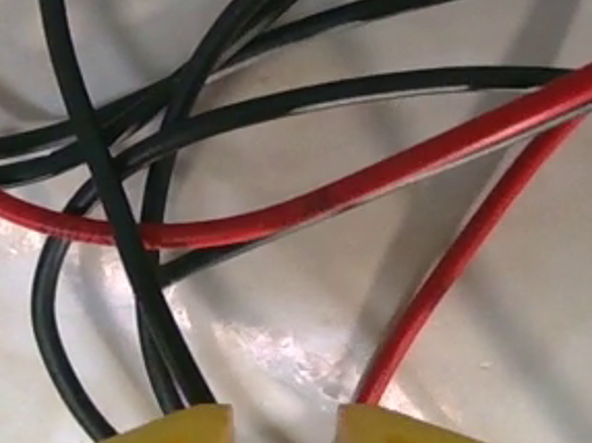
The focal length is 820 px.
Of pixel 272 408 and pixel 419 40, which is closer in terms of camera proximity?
pixel 419 40

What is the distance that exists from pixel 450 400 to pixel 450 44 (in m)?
0.053

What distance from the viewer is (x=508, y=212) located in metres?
0.115

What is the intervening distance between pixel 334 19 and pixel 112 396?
67 mm

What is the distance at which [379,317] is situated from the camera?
0.398 feet

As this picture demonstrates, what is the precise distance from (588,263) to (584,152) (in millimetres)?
16

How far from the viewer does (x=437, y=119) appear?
11.1 cm

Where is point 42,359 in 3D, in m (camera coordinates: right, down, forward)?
(-0.039, 0.021, 0.128)

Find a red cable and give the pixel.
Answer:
(448,276)

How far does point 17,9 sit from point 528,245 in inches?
3.09

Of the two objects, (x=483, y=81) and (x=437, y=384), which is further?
(x=437, y=384)

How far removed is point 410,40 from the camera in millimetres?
107

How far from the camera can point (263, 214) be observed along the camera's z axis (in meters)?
0.101

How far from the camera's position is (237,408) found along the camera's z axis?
0.420ft

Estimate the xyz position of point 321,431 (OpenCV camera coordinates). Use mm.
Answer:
(4, 32, 128)

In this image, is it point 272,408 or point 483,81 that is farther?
point 272,408

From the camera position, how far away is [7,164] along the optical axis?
11.5 centimetres

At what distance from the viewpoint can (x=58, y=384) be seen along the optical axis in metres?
0.124
